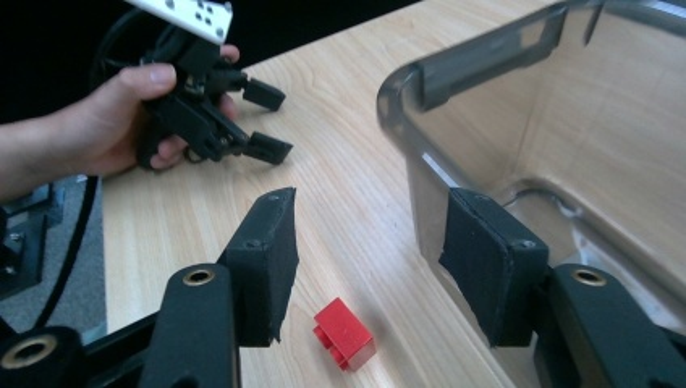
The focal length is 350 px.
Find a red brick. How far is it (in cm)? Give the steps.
Location: (345, 335)
Edge pixels: (324, 308), (364, 362)
Size in pixels = √((364 - 324)² + (362 - 308)²) = 67 px
Physical size ≈ 3.9 cm
Distance = focal length · physical size / size in pixels = 350 · 3.9 / 67 = 20.4 cm
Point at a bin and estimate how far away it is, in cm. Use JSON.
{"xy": [421, 89], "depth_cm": 18.3}
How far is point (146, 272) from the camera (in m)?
0.277
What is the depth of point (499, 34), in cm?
19.0
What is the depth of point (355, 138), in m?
0.339
